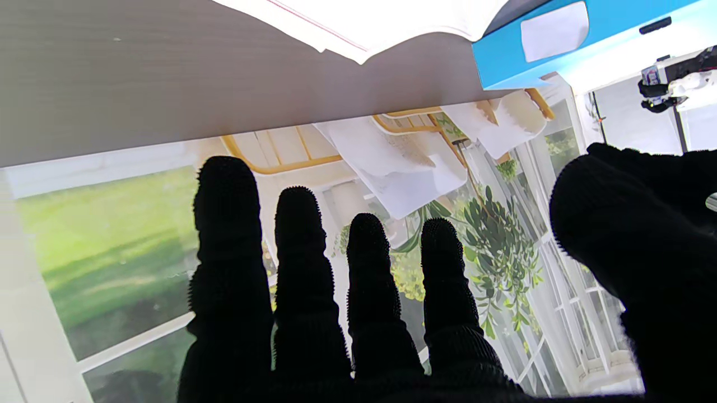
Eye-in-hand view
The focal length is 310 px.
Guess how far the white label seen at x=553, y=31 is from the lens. ~30 cm.
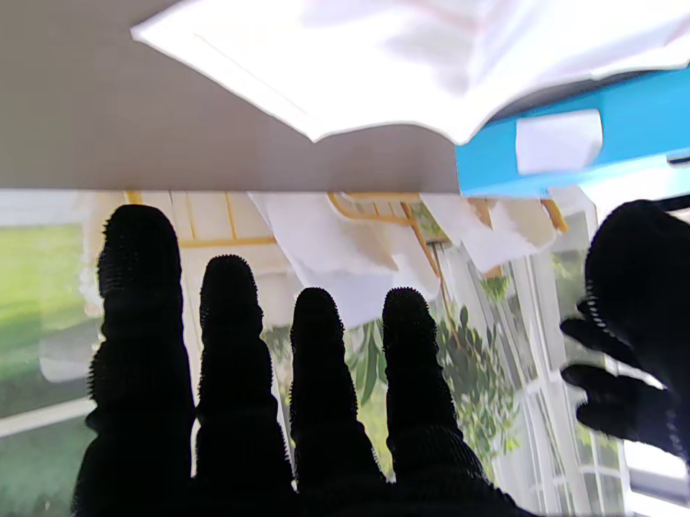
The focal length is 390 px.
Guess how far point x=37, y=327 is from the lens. ~34 cm.
